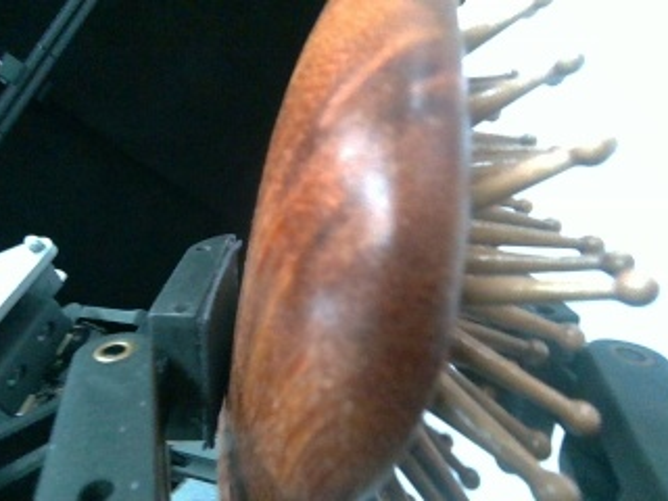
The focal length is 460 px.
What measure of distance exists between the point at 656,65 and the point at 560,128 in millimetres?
58

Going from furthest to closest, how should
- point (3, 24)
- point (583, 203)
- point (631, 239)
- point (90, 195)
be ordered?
point (90, 195) → point (3, 24) → point (583, 203) → point (631, 239)

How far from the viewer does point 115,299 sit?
1.141 metres

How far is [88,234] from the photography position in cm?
106.0

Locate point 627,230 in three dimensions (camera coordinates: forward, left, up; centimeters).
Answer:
(24.8, -15.2, 1.0)

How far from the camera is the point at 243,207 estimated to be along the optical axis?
1225 millimetres

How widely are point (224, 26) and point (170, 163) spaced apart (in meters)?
0.357

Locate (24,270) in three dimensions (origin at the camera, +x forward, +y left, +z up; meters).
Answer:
(0.168, 0.121, -0.008)

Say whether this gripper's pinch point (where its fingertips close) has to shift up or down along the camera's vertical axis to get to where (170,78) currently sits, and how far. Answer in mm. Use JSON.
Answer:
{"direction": "up", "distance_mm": 416}

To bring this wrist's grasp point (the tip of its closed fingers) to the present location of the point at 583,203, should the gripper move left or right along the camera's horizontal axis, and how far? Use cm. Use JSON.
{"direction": "right", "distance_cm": 14.5}

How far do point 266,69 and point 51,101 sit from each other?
19.97 inches

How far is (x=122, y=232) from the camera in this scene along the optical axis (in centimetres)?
109.8

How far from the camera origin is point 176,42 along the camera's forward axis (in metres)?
1.030

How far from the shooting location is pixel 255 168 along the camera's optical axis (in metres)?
1.208

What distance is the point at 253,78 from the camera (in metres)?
1.137

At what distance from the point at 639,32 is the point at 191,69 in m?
0.974

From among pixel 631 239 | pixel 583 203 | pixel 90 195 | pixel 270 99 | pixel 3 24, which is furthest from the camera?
pixel 270 99

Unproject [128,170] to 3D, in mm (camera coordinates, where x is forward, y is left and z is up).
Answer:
(1064, 500, 196)

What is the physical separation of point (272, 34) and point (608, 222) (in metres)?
1.061

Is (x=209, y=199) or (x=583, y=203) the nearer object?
(x=583, y=203)

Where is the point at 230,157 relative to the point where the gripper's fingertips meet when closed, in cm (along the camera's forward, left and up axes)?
(105.6, 27.1, 24.9)

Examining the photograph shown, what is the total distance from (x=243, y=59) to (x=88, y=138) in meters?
0.418

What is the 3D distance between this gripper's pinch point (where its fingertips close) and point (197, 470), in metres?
0.091

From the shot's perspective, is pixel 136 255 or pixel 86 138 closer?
pixel 86 138

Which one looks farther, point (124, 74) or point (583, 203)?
point (124, 74)

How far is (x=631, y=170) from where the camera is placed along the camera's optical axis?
0.862 ft

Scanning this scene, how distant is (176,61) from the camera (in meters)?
1.042
